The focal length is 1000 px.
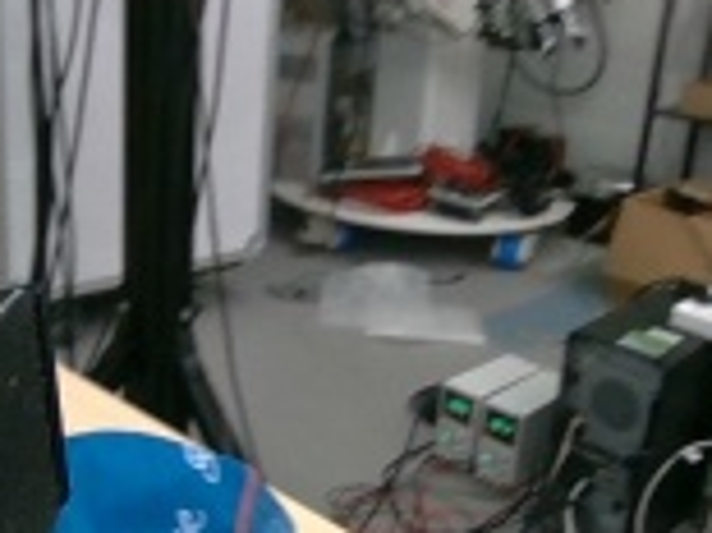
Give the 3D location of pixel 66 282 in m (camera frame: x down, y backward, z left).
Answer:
(0.022, -1.319, 0.383)

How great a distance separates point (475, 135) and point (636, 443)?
203.4 centimetres

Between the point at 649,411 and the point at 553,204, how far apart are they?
5.824ft

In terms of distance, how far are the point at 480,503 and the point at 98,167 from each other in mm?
1079

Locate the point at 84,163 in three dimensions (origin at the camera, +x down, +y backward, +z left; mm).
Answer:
(-218, -2130, 577)

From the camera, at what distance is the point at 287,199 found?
3082 mm

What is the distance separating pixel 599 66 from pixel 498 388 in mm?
1976

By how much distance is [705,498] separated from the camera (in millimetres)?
1687

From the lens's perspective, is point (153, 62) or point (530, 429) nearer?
point (153, 62)

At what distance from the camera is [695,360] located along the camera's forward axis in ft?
5.09

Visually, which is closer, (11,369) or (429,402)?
(11,369)

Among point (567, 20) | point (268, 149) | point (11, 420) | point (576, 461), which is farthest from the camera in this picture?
point (567, 20)

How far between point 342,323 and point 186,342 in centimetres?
100.6

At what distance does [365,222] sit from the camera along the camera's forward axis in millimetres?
2955

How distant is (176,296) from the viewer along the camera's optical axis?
4.945ft

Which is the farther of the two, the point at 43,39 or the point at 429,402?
the point at 429,402

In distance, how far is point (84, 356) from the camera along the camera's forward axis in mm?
2154

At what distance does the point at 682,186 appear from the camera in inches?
114.30

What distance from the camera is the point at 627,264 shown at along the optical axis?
2.71 meters

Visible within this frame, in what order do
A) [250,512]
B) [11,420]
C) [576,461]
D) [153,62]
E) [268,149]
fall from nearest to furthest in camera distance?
[11,420] → [250,512] → [153,62] → [576,461] → [268,149]

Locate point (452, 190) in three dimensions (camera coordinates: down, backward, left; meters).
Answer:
(-0.228, -3.052, -0.292)

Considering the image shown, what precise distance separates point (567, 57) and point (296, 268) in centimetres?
137.2

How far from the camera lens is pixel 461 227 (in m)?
2.94
